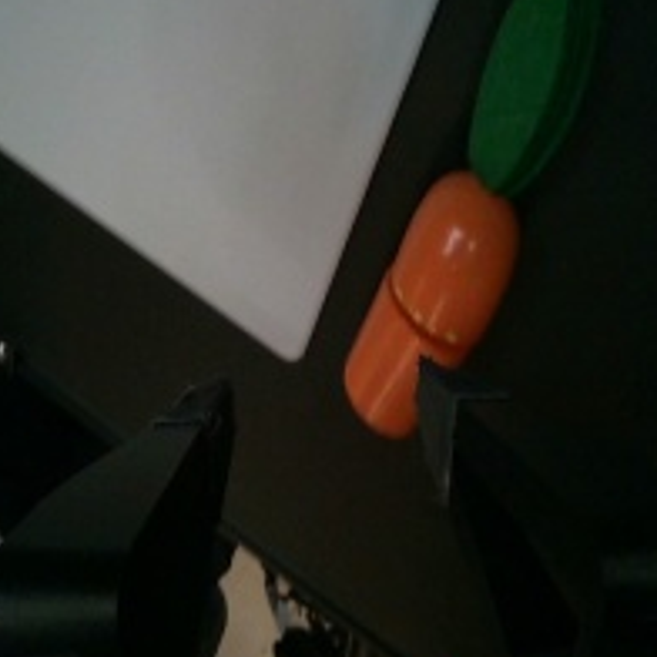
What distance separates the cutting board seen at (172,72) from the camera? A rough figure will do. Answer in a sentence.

That's 20 centimeters.

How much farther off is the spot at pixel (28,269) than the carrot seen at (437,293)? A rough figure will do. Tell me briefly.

by 10 centimeters

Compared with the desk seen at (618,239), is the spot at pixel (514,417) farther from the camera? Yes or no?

No

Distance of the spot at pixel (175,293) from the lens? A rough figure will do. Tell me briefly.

Roughly 24 centimeters from the viewpoint.

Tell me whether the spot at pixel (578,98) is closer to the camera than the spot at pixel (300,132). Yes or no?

Yes

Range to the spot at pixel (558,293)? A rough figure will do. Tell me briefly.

Approximately 18 centimeters.

